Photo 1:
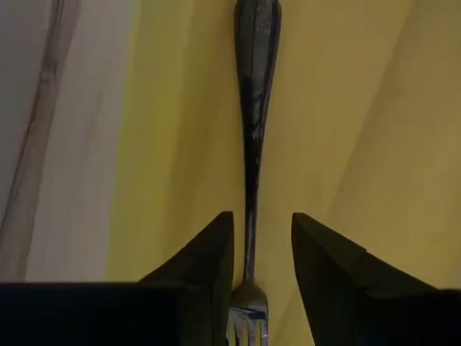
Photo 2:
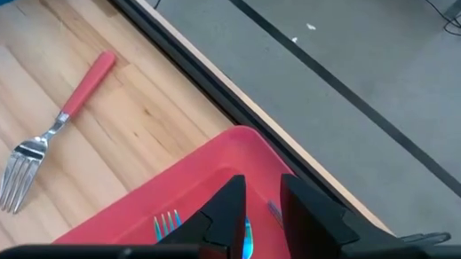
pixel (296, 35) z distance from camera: 164 cm
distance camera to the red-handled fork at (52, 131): 28 cm
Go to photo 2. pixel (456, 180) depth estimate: 135 cm
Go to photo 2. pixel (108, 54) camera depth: 34 cm
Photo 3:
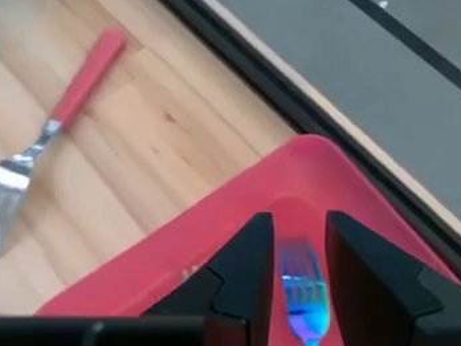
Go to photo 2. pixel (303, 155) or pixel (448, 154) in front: pixel (303, 155)
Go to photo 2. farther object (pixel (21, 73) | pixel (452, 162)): pixel (452, 162)
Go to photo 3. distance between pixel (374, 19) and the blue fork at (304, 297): 147 cm
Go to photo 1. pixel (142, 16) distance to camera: 13 cm
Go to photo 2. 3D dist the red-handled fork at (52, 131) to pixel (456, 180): 169 cm
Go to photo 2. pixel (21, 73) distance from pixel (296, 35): 153 cm
